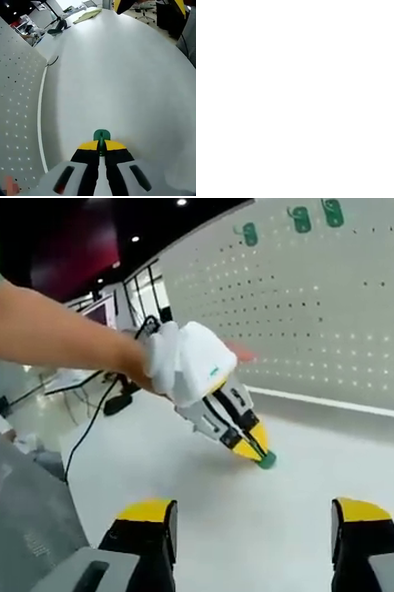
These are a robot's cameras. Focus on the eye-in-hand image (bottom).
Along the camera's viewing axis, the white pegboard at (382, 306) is 9 inches out.
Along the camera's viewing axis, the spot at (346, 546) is 2 inches out.
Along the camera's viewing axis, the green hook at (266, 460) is 11 inches out.
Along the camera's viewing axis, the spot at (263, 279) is 14 inches out.
